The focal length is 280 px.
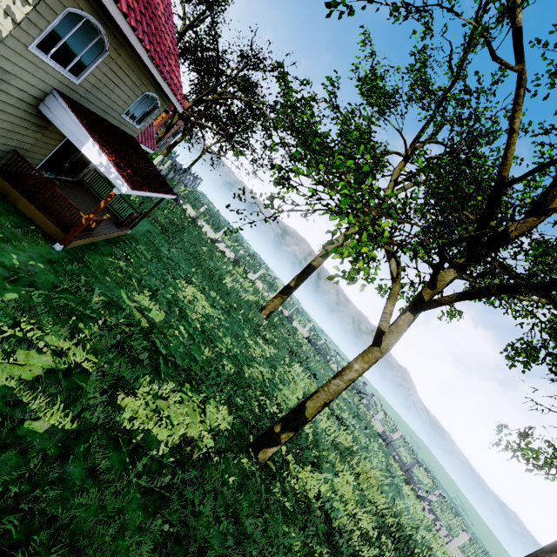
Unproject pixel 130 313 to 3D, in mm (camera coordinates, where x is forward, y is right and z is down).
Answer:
(9828, -5237, 1244)

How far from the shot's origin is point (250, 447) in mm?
9984

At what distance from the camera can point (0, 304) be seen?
6.16m

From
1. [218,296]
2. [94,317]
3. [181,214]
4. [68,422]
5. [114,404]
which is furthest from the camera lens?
[181,214]

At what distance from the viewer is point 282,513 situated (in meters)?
9.02

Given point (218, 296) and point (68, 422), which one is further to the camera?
point (218, 296)

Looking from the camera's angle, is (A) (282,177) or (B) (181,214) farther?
(B) (181,214)

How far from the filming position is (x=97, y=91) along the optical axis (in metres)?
9.23

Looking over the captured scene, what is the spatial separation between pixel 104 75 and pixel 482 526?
8951 centimetres

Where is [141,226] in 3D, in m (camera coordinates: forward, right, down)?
(16.75, -8.24, -3.11)

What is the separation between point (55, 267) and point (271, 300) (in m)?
18.2

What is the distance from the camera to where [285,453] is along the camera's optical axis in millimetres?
11812

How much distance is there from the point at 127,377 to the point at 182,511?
11.5ft

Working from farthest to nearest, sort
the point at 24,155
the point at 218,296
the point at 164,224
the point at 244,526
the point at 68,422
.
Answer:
1. the point at 164,224
2. the point at 218,296
3. the point at 24,155
4. the point at 244,526
5. the point at 68,422

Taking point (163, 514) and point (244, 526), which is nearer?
point (163, 514)

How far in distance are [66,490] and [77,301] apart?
500 centimetres

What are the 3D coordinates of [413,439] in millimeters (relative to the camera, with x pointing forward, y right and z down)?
(66812, 32467, 38730)

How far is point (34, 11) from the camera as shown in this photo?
591 centimetres

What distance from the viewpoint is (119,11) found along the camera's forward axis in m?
6.78

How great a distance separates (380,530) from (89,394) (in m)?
15.5

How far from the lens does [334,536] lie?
32.1 feet

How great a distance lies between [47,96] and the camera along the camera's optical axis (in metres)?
7.91

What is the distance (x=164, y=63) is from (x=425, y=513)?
113 feet
